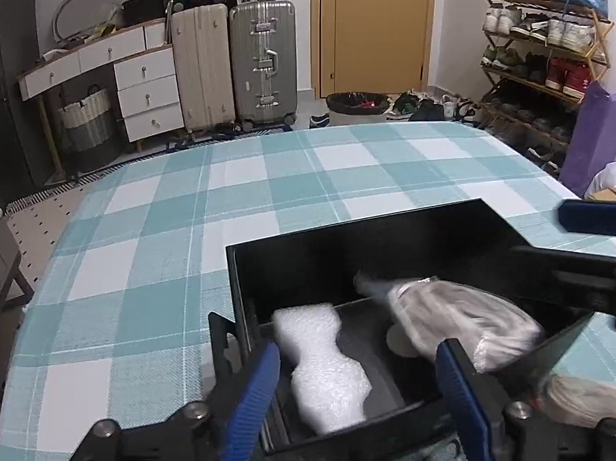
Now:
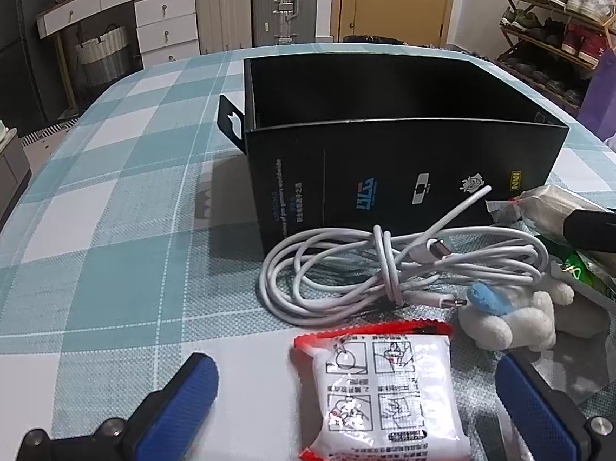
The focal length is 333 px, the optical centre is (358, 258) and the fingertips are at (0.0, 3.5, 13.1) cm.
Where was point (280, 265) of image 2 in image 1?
out of view
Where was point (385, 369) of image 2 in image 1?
out of view
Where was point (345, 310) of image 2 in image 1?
out of view
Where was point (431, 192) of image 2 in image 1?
[452, 423]
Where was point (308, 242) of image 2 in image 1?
out of view
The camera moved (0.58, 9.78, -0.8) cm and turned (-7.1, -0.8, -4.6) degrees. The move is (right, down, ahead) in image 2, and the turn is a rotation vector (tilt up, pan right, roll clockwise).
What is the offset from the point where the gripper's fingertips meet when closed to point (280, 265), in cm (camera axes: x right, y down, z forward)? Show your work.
Same point in image 1: out of view, so can't triangulate
Estimated depth ≈ 15.1 cm
Right of the camera = (x - centre x) * depth / focal length = (280 - 358) * 15.1 / 333 = -3.5 cm
Down from the camera = (y - centre y) * depth / focal length = (265 - 258) * 15.1 / 333 = 0.3 cm
From the fingertips = (right, down, depth) - fingertips = (-3.5, 0.3, 15.1) - (0.0, 3.5, 13.1) = (-3.5, -3.2, 2.0) cm
Would the fingertips close on that exact spot? no
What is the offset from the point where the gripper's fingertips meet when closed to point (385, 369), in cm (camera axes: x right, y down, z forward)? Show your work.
Same point in image 1: out of view, so can't triangulate
Estimated depth ≈ 10.9 cm
Right of the camera ≈ 0.9 cm
Down from the camera ≈ 3.8 cm
From the fingertips = (right, down, depth) - fingertips = (0.9, 3.8, 10.9) - (0.0, 3.5, 13.1) = (0.9, 0.3, -2.2) cm
Would the fingertips close on that exact spot? yes
